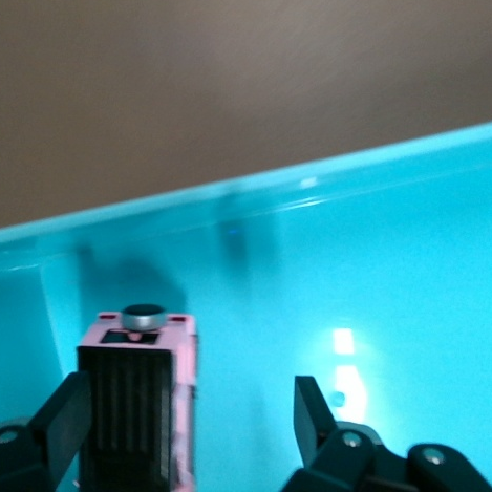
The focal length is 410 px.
Operator question: how far should I jog the arm left/right and up/down to center on the turquoise bin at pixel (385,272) in cm? No need to be exact. Write numbers in words.
Answer:
right ten centimetres, up four centimetres
How far forward until the jaws are level with the turquoise bin in cm? No need to be exact. Write numbers in words.
Answer:
five centimetres
